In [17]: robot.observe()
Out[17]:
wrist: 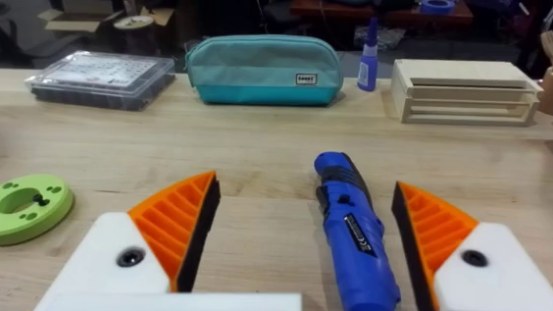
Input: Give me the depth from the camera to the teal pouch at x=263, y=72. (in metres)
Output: 0.56
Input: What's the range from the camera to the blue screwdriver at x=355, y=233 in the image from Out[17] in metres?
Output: 0.31
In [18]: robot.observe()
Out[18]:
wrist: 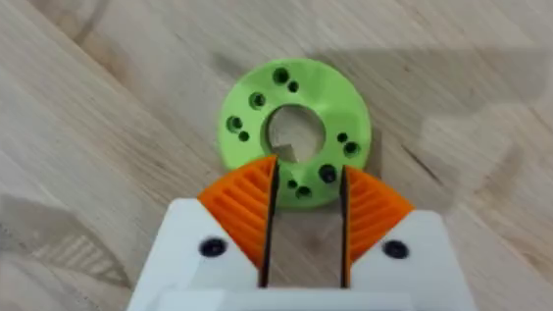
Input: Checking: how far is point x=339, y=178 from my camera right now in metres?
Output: 0.21
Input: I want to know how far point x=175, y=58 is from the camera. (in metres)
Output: 0.23
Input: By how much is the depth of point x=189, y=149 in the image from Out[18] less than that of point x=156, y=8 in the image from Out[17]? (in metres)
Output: 2.93
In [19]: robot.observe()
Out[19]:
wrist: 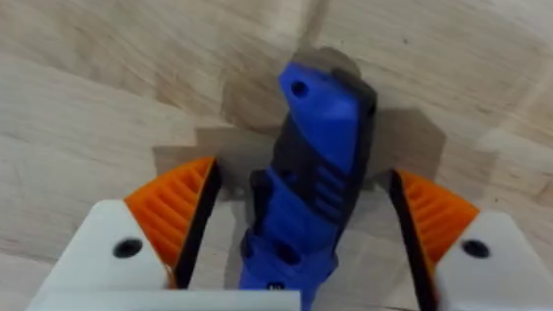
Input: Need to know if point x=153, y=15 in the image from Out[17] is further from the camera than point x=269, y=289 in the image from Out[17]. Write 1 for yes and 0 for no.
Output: 1
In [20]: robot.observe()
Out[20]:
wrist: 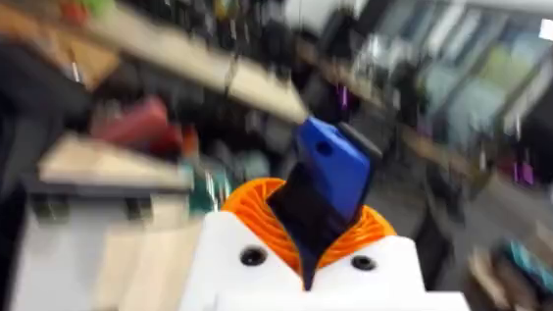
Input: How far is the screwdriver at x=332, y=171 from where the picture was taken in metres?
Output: 0.17
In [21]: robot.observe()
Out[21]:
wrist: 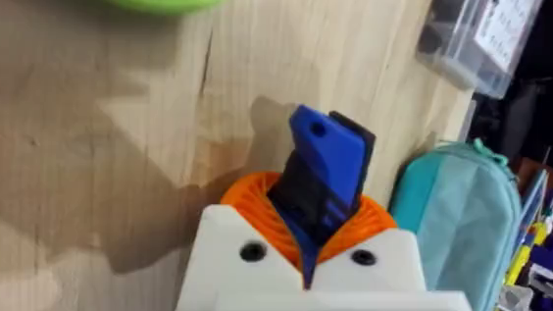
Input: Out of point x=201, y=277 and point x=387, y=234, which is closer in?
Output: point x=201, y=277
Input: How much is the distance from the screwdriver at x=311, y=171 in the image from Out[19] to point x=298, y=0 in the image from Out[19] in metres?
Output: 0.08
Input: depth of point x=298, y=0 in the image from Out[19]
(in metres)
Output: 0.16
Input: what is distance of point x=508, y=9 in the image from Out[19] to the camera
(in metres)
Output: 0.16
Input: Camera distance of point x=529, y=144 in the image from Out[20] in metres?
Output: 4.40
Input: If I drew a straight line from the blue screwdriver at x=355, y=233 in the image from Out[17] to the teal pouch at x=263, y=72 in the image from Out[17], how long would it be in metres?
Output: 0.33
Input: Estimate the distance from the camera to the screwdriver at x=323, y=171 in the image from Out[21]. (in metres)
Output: 0.17
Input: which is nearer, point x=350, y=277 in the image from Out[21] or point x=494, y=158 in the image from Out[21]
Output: point x=350, y=277 in the image from Out[21]
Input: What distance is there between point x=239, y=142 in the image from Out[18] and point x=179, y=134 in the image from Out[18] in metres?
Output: 0.05
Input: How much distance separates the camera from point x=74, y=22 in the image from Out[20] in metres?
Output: 2.01
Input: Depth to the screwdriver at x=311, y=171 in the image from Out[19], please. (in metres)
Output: 0.17
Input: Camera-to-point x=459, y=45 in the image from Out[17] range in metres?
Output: 2.70
